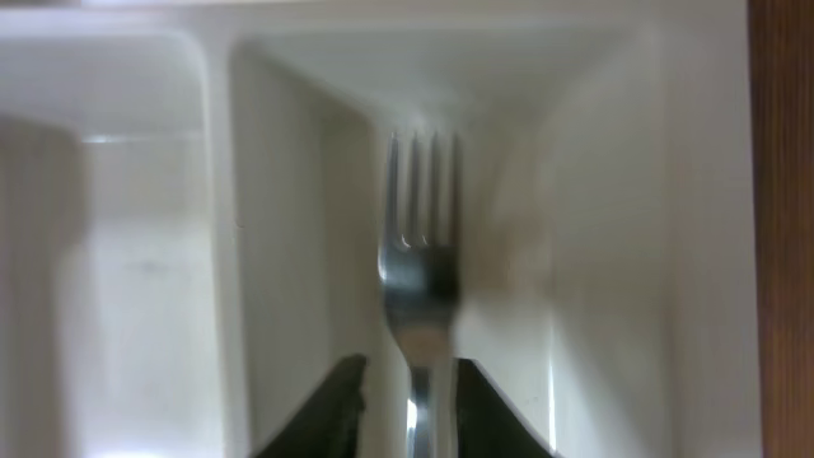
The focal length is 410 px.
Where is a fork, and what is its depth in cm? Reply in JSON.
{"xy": [416, 255], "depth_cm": 13.2}
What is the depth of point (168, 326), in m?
0.135
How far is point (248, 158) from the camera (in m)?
0.097
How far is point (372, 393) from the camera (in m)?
0.134
